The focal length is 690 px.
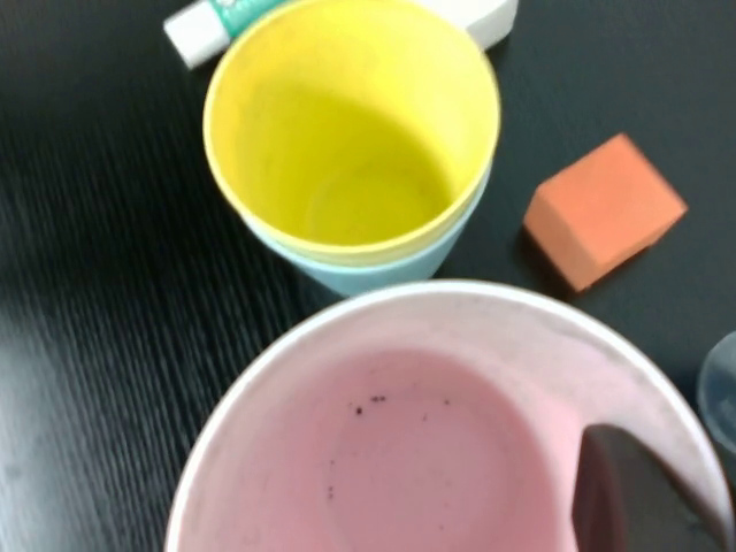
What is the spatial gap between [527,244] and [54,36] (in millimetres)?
250

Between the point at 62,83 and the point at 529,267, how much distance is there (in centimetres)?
23.6

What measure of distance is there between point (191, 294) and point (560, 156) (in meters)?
0.175

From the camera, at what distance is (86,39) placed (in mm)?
343

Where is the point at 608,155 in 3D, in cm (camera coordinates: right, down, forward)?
(9.5, -4.9, 26.6)

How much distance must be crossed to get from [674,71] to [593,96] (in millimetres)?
38

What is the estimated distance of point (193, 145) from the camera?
0.322m

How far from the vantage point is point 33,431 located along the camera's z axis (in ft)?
0.963

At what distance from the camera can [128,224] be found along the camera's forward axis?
0.314 metres

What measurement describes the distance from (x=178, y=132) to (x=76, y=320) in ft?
0.317

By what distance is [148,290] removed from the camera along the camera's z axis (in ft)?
1.009

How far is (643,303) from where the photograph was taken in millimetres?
294

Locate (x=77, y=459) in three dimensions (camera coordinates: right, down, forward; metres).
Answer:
(-0.117, 0.073, 0.292)

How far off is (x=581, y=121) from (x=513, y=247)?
0.068 m

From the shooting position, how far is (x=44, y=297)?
31.1cm

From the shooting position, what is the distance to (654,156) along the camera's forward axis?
306 mm

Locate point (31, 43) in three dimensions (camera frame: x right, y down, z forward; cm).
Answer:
(-16.1, -11.9, 34.5)

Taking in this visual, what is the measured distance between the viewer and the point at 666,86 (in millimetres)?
315
